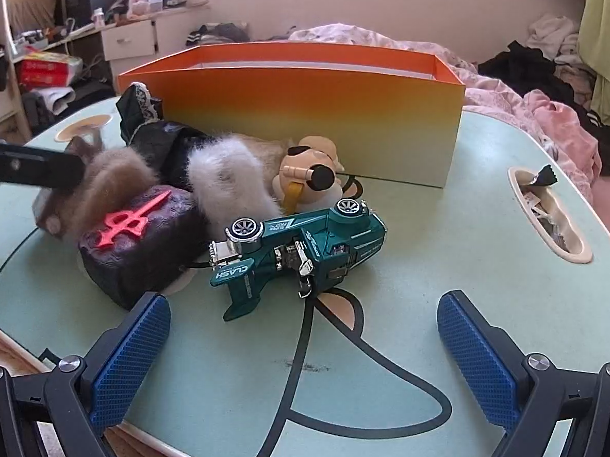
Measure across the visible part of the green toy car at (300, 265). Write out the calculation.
True span ≈ 3.3 cm
Endpoints: (286, 216), (309, 295)
Span in the image = √((309 - 286)² + (295 - 216)²) = 82 px
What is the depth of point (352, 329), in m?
0.112
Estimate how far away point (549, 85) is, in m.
0.780
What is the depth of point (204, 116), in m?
0.188
